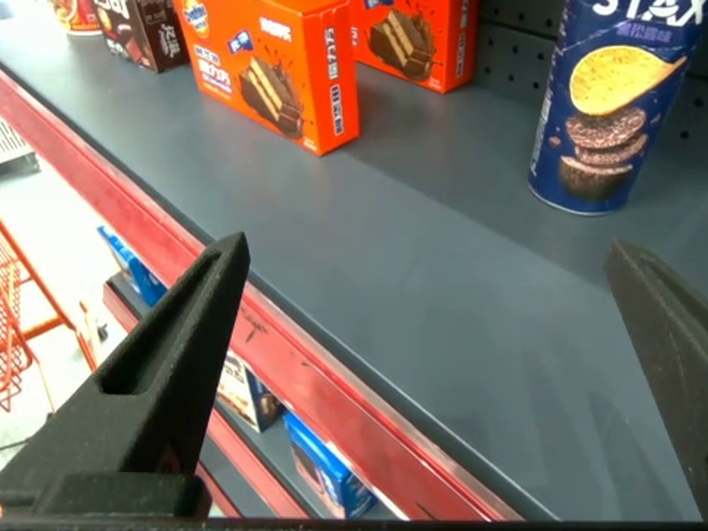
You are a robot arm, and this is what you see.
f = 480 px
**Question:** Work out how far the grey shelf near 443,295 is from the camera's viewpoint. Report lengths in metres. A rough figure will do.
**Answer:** 0.28

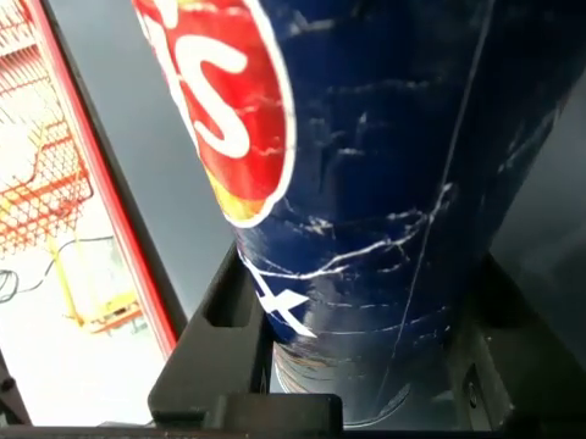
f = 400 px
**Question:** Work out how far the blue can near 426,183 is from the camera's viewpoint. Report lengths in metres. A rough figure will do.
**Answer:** 0.05

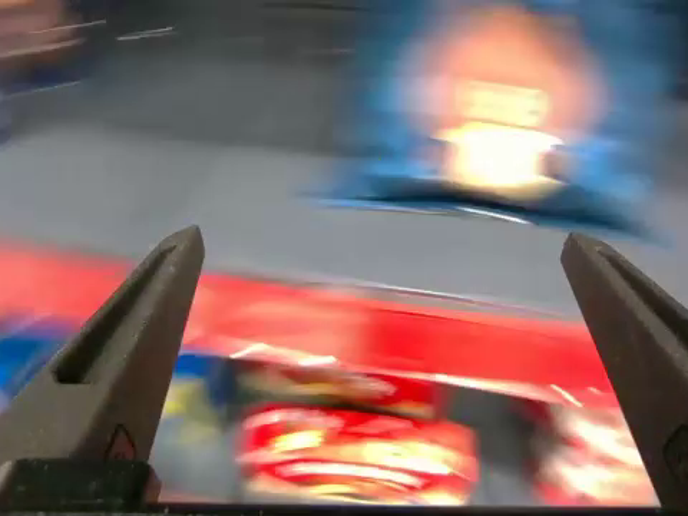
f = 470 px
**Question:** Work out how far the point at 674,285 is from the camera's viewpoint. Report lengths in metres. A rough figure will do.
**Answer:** 0.27

